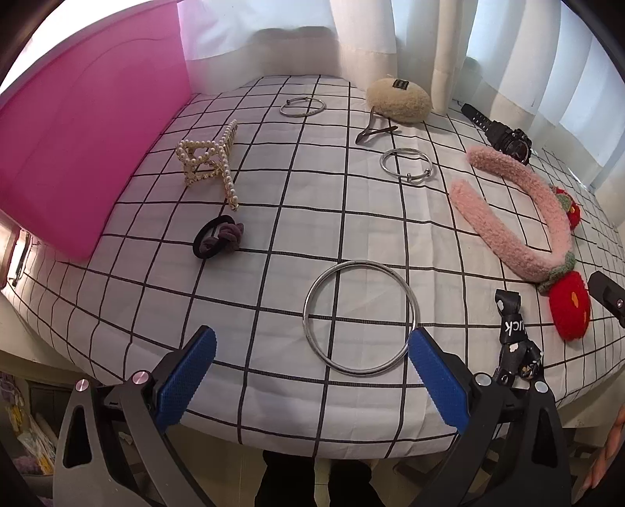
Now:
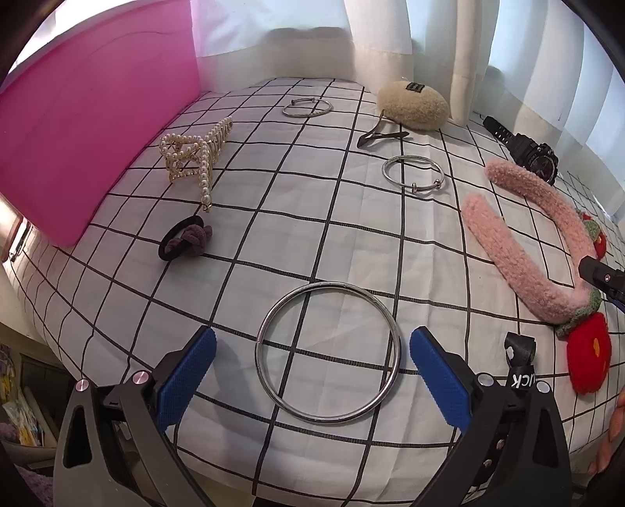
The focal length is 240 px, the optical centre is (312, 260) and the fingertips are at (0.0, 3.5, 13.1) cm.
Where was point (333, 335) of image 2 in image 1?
[363, 302]
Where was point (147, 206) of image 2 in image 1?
[166, 210]
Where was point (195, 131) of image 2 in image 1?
[198, 134]
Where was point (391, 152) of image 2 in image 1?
[385, 145]
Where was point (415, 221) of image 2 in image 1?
[413, 205]
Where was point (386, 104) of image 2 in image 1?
[375, 101]
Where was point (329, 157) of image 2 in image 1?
[333, 154]
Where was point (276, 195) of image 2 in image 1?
[294, 191]
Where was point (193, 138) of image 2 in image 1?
[207, 143]
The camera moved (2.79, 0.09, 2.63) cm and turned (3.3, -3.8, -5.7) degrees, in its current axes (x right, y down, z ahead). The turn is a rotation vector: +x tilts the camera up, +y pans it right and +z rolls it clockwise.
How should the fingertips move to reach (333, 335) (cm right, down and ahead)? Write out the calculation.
In image 1: (363, 302)
Lens distortion: small
With the camera's turn undone = (363, 302) rotated by (-3.3, 3.8, 5.7) degrees = (375, 323)
Shift in x = 375 - 333 = 42 px
Pixels from centre = 375 - 312 = 63 px
Depth = (focal length * move right - pixels from centre * move ahead) / shift = (240 * 2.79 - 63 * 2.63) / 42 = (669.6 - 165.69) / 42 = 503.91 / 42 = 12.0 cm
Right of the camera: about 1.0 cm
Down from the camera: about 3.9 cm
From the fingertips = (right, down, depth) - fingertips = (1.0, 3.9, 12.0) - (0.0, 3.5, 13.1) = (1.0, 0.4, -1.1) cm
Between the fingers? yes
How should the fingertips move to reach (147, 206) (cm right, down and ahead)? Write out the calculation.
In image 1: (166, 210)
Lens distortion: too large to triangulate
Depth: about 16.3 cm
Right of the camera: about -13.9 cm
Down from the camera: about -4.5 cm
From the fingertips = (right, down, depth) - fingertips = (-13.9, -4.5, 16.3) - (0.0, 3.5, 13.1) = (-13.9, -8.0, 3.2) cm
Between the fingers? no
